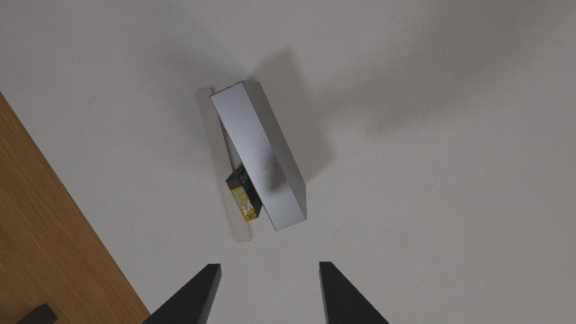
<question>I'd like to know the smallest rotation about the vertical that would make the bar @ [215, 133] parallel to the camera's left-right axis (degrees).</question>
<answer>78</answer>
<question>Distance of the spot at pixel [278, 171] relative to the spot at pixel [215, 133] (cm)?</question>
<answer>7.6</answer>
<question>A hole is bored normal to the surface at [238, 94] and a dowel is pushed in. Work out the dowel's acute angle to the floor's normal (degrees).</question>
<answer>0</answer>
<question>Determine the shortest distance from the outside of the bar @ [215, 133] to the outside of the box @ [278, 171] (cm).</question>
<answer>1.5</answer>
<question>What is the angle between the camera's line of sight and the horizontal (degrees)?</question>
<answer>75</answer>
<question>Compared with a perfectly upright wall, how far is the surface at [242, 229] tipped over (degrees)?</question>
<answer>89</answer>
